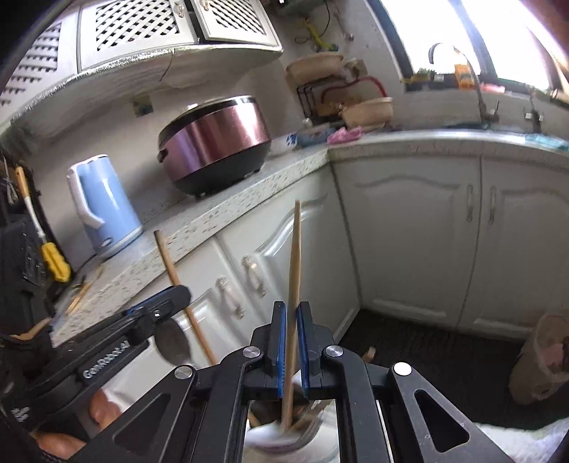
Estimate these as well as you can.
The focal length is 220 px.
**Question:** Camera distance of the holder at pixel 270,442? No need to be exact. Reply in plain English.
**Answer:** The range from the camera to the holder at pixel 270,442 is 14 centimetres.

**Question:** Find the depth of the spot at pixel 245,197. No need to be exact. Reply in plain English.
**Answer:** The camera sees the spot at pixel 245,197 at a depth of 41 centimetres.

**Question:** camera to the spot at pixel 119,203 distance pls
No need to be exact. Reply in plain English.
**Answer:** Looking through the camera, the spot at pixel 119,203 is about 41 centimetres away.

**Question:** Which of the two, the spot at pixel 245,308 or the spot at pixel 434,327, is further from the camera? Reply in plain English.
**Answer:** Of the pair the spot at pixel 245,308 and the spot at pixel 434,327, the one farther out is the spot at pixel 434,327.

